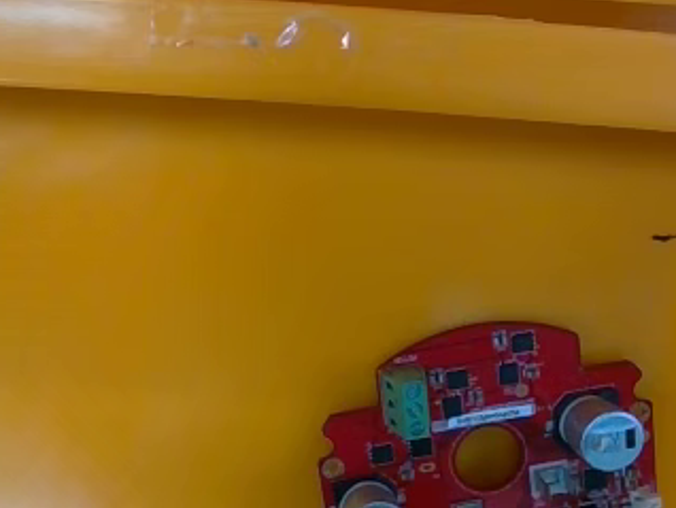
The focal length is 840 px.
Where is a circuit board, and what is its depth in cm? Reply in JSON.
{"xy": [409, 487], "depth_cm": 22.6}
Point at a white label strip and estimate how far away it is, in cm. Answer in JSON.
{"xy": [515, 407], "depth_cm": 22.2}
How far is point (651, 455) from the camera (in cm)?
23.0
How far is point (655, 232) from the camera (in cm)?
21.2
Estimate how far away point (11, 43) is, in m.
0.127
